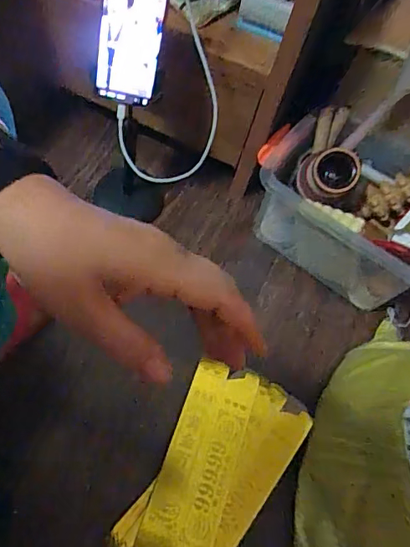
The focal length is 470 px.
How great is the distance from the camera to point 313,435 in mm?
625

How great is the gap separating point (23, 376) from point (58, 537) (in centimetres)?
20.1

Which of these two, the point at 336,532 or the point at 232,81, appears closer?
the point at 336,532

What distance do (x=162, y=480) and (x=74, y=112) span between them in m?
0.62

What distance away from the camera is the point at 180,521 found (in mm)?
556

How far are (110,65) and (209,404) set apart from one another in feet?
1.46

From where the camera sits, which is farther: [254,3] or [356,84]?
[356,84]

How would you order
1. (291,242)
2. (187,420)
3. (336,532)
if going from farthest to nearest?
1. (291,242)
2. (187,420)
3. (336,532)

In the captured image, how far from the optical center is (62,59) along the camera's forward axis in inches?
29.07

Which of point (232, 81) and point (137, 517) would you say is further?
point (232, 81)

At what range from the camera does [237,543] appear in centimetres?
55.1

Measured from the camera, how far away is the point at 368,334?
72.7 centimetres

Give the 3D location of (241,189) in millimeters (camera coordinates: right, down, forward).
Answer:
(55, -142, 797)

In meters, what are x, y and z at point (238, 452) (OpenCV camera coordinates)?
(0.036, 0.218, 0.599)

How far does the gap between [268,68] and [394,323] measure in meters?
0.41

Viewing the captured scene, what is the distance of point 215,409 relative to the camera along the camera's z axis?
622 millimetres

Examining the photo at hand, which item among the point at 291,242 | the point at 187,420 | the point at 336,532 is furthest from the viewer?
the point at 291,242

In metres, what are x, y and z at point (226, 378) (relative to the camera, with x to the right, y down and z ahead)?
(0.023, 0.140, 0.646)

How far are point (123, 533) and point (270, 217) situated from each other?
1.615ft

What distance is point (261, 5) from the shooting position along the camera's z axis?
58.9 centimetres

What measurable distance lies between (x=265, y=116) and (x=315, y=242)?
0.688 ft

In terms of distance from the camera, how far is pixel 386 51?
639mm

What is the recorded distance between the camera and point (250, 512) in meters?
0.56
